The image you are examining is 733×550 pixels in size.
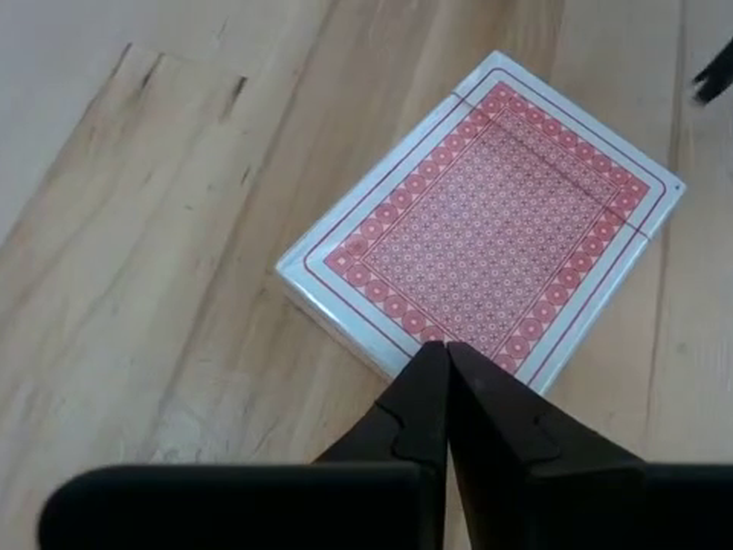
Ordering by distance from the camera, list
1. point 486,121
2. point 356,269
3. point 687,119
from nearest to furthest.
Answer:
point 356,269 < point 486,121 < point 687,119

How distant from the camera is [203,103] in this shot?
0.152m

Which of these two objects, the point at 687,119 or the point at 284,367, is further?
the point at 687,119

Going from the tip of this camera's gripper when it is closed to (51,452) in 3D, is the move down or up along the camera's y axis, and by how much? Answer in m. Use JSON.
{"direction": "down", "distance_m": 0.021}

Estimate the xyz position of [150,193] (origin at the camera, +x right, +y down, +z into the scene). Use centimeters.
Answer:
(-5.9, -2.3, 14.1)

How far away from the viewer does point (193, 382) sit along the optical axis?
0.125 meters

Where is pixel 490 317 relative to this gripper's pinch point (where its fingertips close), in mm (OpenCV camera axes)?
(11, -10, 9)

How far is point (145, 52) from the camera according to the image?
15.7cm

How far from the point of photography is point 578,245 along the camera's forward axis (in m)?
0.124

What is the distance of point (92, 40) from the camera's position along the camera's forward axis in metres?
0.158

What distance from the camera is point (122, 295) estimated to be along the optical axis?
132 mm

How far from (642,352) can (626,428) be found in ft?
0.072

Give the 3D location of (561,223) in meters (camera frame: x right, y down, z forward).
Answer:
(0.051, -0.013, 0.126)

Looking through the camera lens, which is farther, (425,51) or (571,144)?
(425,51)

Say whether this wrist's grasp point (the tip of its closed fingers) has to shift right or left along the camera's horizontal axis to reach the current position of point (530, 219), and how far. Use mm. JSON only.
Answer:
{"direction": "right", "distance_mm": 24}

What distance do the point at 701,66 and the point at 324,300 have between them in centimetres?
16.0

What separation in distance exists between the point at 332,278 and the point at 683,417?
3.97 inches

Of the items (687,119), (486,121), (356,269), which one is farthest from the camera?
(687,119)

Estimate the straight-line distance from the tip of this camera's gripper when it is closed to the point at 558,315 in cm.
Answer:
3.2

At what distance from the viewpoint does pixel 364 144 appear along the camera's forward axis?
15.0 cm

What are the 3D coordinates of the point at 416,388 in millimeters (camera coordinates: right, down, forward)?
(8, 18, 80)

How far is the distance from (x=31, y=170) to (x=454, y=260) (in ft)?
0.388

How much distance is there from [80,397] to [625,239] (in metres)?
0.142

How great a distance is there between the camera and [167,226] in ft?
0.454

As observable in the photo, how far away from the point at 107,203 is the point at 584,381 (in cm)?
13.8

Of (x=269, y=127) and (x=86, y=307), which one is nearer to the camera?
(x=86, y=307)

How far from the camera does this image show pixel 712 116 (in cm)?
16.0
